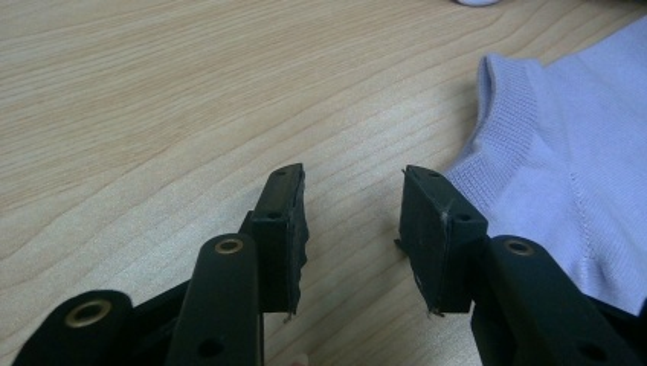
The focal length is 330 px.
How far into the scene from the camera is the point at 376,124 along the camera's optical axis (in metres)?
0.130

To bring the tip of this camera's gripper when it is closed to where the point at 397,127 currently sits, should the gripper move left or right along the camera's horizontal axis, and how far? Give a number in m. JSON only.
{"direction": "right", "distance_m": 0.019}

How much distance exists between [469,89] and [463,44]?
0.026 m

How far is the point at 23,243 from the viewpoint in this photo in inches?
4.23

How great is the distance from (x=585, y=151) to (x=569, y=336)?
0.103m

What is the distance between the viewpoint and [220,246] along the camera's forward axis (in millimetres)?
70

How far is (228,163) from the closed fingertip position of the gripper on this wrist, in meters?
0.047

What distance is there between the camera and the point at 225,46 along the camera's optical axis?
0.146 metres

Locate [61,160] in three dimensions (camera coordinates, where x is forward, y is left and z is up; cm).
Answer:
(12.0, 9.6, 0.8)

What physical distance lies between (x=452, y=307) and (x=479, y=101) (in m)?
0.084

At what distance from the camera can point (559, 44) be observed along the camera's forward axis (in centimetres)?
15.1

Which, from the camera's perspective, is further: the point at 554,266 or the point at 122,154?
the point at 122,154

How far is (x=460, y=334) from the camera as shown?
98mm

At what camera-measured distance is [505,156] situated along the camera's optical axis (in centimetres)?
11.6

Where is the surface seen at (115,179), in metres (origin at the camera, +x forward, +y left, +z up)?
(0.118, 0.075, 0.001)

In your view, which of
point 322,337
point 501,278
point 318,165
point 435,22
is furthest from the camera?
point 435,22

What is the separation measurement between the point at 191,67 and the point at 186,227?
7.1 centimetres

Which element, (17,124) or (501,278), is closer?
(501,278)

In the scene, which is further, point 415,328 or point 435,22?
point 435,22

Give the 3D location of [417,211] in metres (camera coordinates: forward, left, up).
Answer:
(0.086, -0.024, -0.007)

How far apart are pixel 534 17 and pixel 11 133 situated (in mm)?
231

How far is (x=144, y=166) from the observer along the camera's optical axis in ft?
0.394

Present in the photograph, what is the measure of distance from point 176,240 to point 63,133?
6.5cm

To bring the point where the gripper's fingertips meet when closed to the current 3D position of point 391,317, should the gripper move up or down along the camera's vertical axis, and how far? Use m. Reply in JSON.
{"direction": "down", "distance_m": 0.033}

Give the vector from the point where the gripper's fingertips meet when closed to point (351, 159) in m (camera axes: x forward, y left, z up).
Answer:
(0.009, -0.001, 0.016)

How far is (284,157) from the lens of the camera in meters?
0.123

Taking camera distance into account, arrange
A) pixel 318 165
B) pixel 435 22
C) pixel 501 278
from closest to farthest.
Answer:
pixel 501 278 → pixel 318 165 → pixel 435 22
